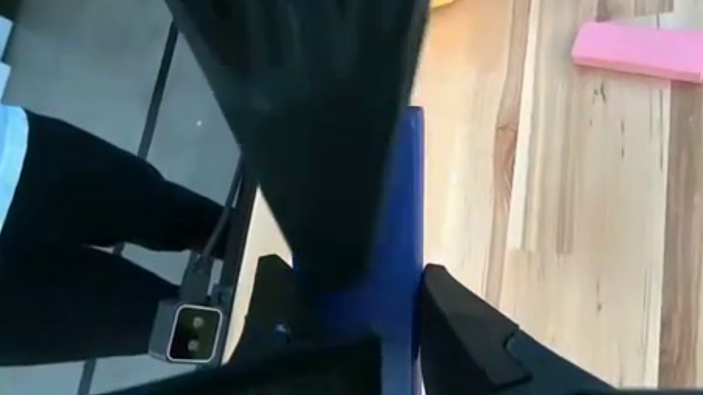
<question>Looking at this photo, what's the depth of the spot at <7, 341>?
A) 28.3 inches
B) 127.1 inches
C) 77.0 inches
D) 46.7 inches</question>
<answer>A</answer>
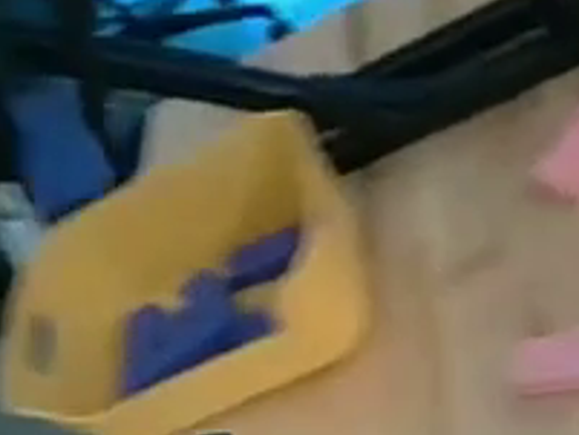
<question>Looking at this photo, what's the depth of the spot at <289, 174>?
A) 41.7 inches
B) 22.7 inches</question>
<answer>B</answer>
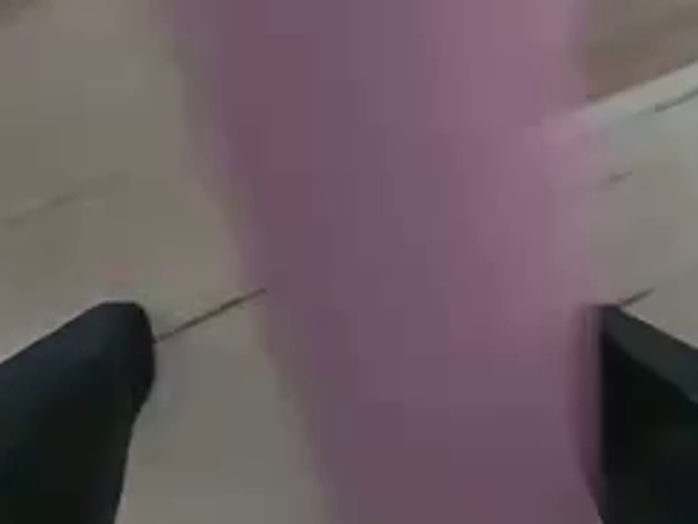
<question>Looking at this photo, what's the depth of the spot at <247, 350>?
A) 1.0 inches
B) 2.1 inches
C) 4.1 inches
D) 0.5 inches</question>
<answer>C</answer>
